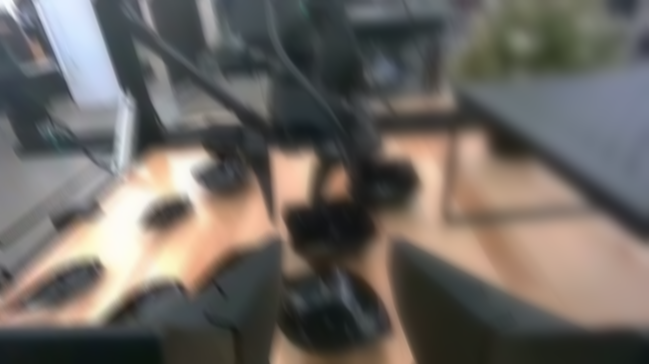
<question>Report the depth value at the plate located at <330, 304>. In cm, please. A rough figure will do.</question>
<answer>29 cm, roughly.</answer>
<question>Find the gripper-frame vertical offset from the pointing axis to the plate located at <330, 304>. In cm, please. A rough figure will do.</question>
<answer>Offset is 13 cm down.</answer>
